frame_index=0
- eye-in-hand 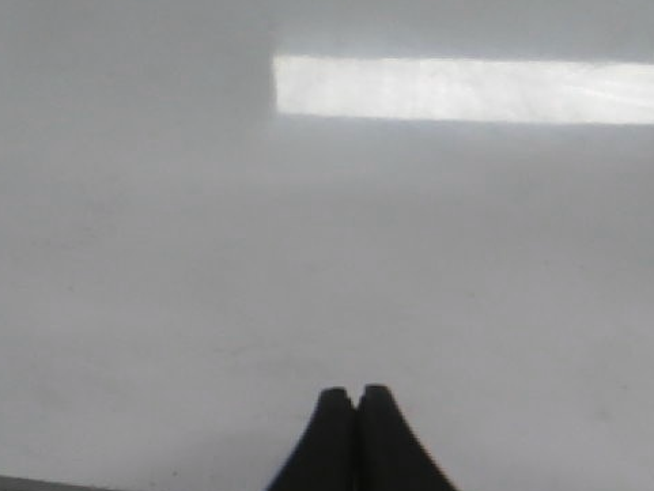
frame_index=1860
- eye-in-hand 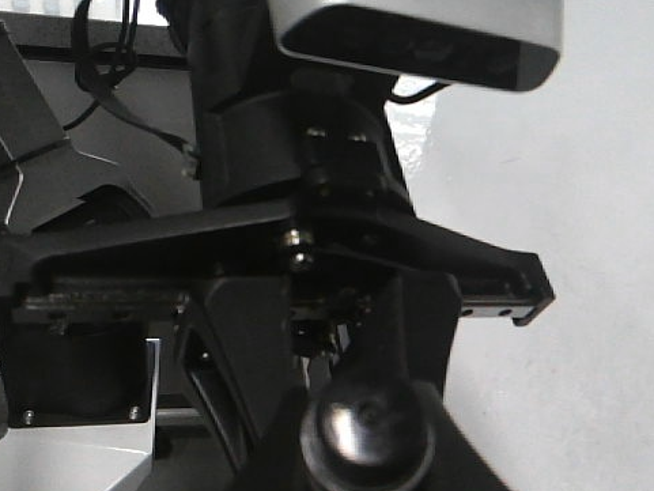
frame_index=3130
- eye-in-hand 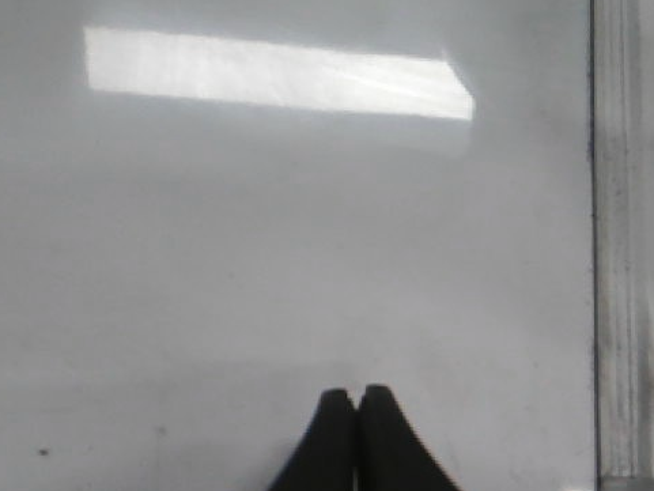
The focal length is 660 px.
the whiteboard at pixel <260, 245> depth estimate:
6 inches.
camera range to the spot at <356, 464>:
4 inches.
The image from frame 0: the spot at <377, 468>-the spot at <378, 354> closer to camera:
The spot at <377, 468>.
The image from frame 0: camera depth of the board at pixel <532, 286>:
6 inches.
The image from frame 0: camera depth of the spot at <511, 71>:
7 inches.
